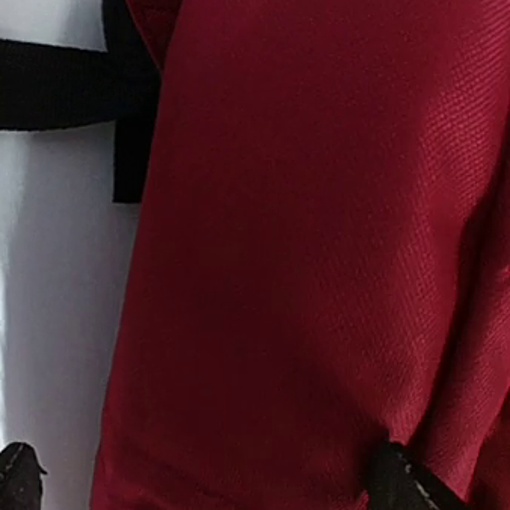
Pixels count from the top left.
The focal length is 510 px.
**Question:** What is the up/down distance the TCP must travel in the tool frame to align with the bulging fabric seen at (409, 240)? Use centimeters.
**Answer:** The up/down offset of the bulging fabric seen at (409, 240) from the tool axis, in the gripper's frame, is 4.3 cm up.

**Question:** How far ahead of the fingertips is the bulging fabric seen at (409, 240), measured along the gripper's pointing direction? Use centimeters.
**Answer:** In the gripper's forward direction, the gap from the tips to the bulging fabric seen at (409, 240) measures 1.6 cm.

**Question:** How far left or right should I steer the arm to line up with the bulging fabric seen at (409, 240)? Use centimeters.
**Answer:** Seen from the wrist camera, the bulging fabric seen at (409, 240) is offset from the fingertips by 3.6 cm right.

